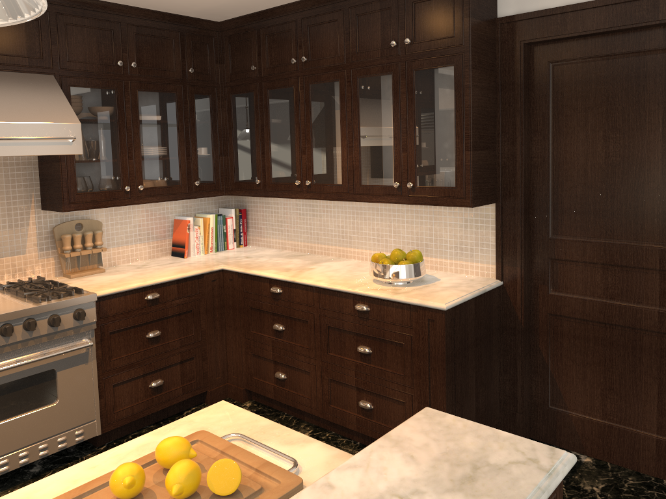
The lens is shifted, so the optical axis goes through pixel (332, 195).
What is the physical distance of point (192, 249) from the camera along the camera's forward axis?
164 inches

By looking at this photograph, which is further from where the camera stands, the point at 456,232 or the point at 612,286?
the point at 456,232

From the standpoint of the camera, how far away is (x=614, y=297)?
114 inches

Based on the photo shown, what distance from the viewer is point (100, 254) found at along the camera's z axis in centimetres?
371

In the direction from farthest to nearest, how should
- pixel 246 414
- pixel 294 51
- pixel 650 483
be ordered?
1. pixel 294 51
2. pixel 650 483
3. pixel 246 414

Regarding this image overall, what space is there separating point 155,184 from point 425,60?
1.93 metres

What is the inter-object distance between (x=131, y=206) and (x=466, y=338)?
2422 mm

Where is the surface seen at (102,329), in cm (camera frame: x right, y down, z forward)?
(-129, 75, 322)

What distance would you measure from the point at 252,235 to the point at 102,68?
1700 millimetres

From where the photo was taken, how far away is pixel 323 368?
3309mm

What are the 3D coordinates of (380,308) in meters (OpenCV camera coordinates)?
(0.25, 0.59, 3.00)

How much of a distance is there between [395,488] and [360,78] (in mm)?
2661

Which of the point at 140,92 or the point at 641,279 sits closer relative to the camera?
the point at 641,279

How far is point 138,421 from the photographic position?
347 centimetres

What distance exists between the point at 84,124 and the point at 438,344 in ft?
7.82

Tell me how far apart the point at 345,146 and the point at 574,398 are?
189 cm

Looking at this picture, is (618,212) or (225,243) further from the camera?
(225,243)

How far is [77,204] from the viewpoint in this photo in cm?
340

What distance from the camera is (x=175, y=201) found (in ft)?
14.0

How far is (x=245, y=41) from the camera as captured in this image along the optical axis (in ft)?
13.1

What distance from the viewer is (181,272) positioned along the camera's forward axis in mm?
3626

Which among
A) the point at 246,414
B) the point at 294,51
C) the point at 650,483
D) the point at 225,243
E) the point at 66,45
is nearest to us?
the point at 246,414

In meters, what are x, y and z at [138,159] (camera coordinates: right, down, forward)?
(-1.25, -0.23, 3.69)
